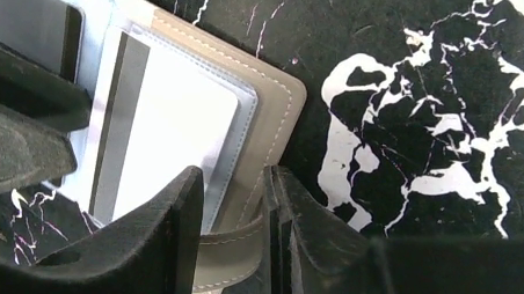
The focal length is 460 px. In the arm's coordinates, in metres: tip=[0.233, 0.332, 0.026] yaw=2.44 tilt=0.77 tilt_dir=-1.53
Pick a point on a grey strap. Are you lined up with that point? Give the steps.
Grey strap: at (234, 252)
Going straight down, the gripper lands at: (238, 169)
Offset right in the image ≈ 0.007 m
Offset up in the image ≈ -0.023 m
Image right, in the arm's axes = (cos(yaw), sin(yaw)) = (cos(2.44), sin(2.44)) = (-0.764, 0.645)
Image up, in the arm's axes = (-sin(yaw), cos(yaw)) = (-0.645, -0.764)
Move = offset right × image right + offset up × image up = 0.007 × (-0.764, 0.645) + (-0.023) × (-0.645, -0.764) = (0.009, 0.022) m
Goal = tip + move = (0.233, 0.332) + (0.009, 0.022) = (0.242, 0.354) m
Length of the move = √(0.009² + 0.022²) = 0.024 m
Lined up (within 0.02 m)? 0.024 ≥ 0.02, so no
